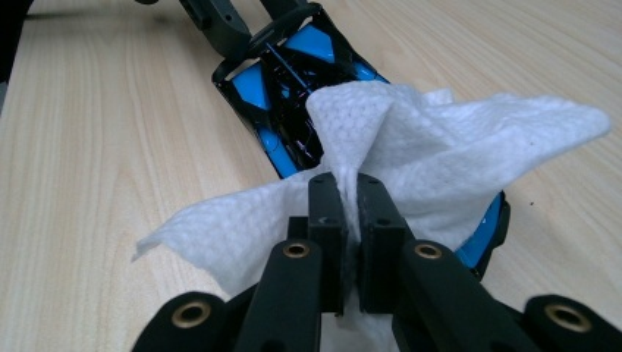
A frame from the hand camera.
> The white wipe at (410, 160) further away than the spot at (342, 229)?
Yes
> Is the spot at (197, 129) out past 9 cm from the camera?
Yes
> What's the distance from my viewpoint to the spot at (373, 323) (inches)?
About 3.2 in
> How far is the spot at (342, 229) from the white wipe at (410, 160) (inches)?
About 1.6 in
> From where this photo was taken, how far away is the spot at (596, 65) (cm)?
About 19.7 cm
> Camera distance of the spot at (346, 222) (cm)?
About 8.9 cm
